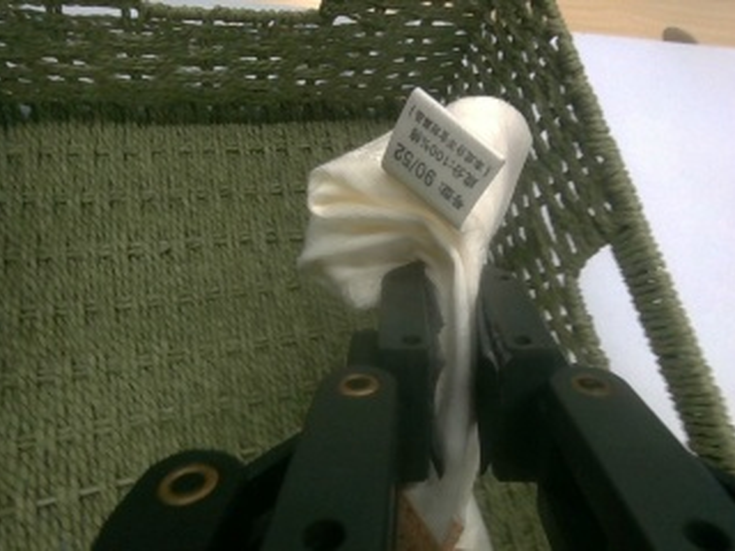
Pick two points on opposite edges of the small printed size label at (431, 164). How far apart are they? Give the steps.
Physical span ≈ 1.5 cm
Opposite edges: (412, 189), (462, 126)
Span in the image = √((462 − 412)² + (189 − 126)²) = 80 px
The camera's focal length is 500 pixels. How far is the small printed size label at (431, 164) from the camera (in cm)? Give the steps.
Distance = focal length × physical span / span in the image = 500 × 1.5 / 80 = 9.4 cm
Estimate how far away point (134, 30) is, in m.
0.217
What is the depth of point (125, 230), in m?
0.232
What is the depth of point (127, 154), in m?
0.247
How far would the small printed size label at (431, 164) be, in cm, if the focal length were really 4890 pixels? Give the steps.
Distance = focal length × physical span / span in the image = 4890 × 1.5 / 80 = 91.7 cm
